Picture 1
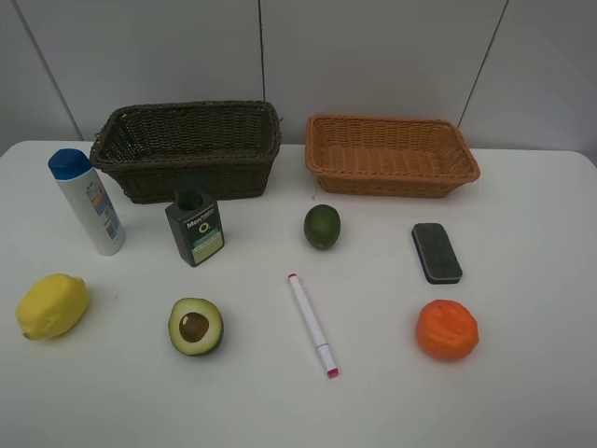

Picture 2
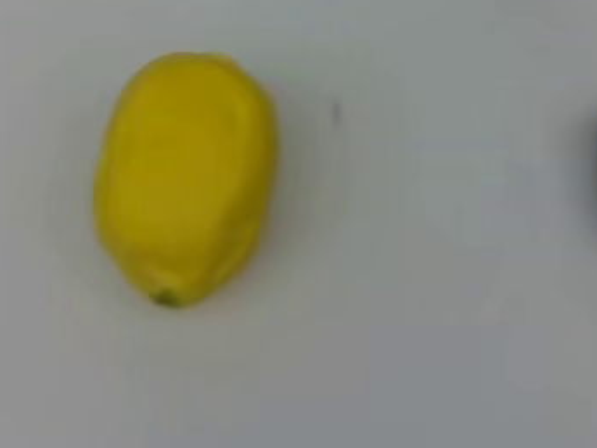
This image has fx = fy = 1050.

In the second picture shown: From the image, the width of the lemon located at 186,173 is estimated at five centimetres.
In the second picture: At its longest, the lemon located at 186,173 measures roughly eight centimetres.
